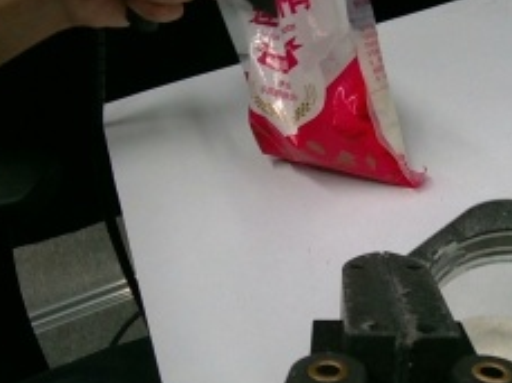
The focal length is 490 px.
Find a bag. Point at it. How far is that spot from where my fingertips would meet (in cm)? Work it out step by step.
Where the fingertips would meet: at (370, 292), depth ≈ 11.2 cm
Bag: at (320, 113), depth ≈ 29.5 cm
Forward = object depth - fingertip depth = 29.5 - 11.2 = 18.3 cm
Right of the fingertips ≈ -1.5 cm
Down from the fingertips ≈ -9.5 cm
Straight-line distance = √(forward² + right² + down²) = √(18.3² + (-1.5)² + (-9.5)²) = 20.7 cm
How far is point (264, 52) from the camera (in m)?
0.293
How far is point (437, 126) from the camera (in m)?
0.361
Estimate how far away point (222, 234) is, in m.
0.306
